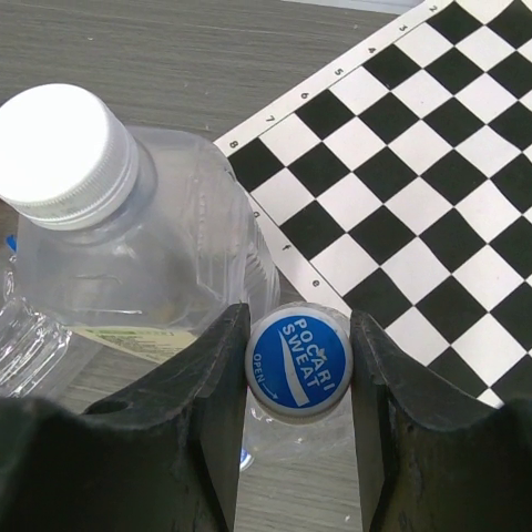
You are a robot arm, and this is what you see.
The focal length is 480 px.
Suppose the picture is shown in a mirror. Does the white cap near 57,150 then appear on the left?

No.

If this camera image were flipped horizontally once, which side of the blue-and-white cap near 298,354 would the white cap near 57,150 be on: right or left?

Right.

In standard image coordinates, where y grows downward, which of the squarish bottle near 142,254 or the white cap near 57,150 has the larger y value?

The squarish bottle.

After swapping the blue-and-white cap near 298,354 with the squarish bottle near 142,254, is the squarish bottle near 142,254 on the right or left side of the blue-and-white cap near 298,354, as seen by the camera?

Right.

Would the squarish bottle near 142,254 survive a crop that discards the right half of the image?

Yes.

